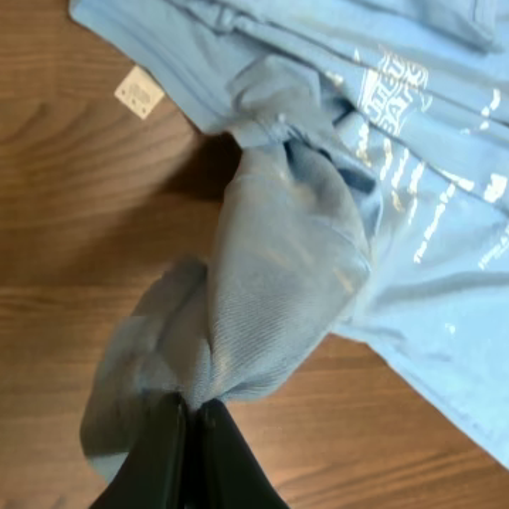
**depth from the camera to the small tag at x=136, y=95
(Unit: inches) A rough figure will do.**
Approximately 12 inches.

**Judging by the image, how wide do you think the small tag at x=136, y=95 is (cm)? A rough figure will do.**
Best guess: 3 centimeters.

